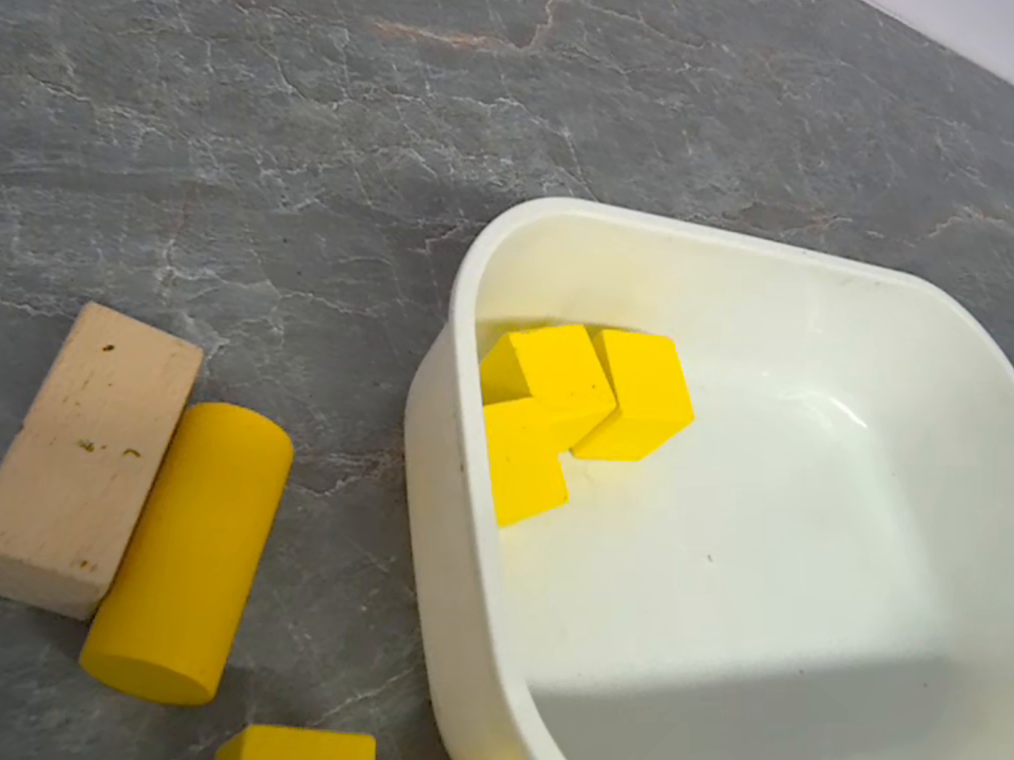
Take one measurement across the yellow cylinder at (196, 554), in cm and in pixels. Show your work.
True size ~ 2.8 cm
Edge pixels: (133, 533), (255, 575)
Apparent size = sqrt((255 - 133)**2 + (575 - 533)**2) = 129 px
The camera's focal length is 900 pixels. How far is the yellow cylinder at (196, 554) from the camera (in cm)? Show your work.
Distance from the camera = focal length * true size / apparent size = 900 * 2.8 / 129 = 19.5 cm
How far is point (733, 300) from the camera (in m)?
0.32
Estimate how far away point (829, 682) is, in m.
0.32
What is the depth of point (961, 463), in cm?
36.1
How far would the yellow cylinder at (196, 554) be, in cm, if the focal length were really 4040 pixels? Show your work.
Distance from the camera = focal length * true size / apparent size = 4040 * 2.8 / 129 = 87.7 cm
